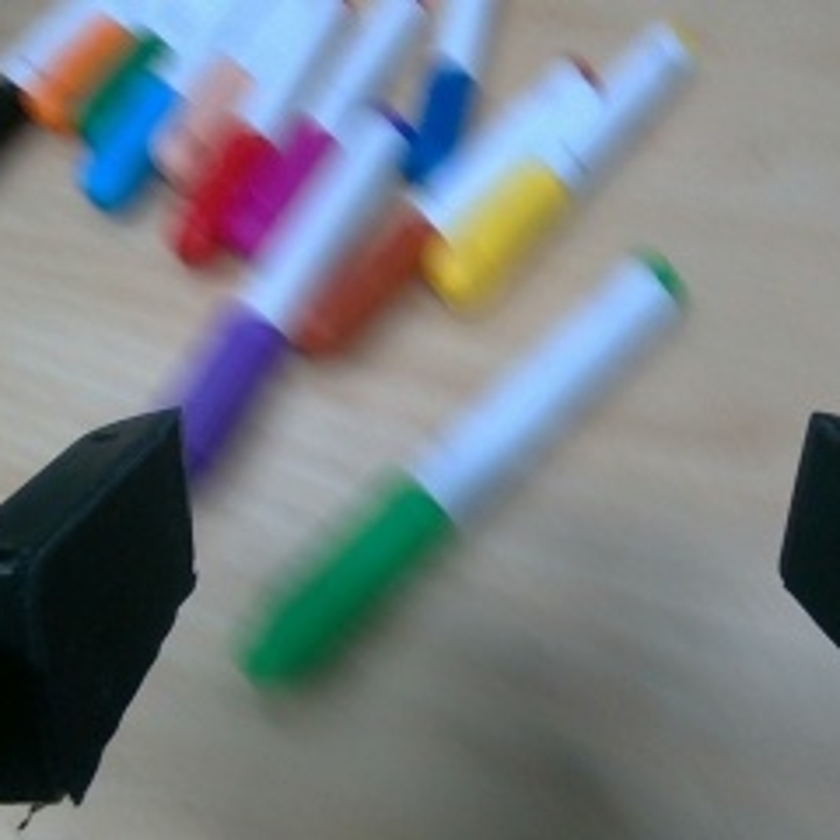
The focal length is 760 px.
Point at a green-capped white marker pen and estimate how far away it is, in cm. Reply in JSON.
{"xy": [435, 495], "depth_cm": 15.4}
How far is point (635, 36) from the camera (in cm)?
26.7
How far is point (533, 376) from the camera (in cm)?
17.0
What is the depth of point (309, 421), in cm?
18.1
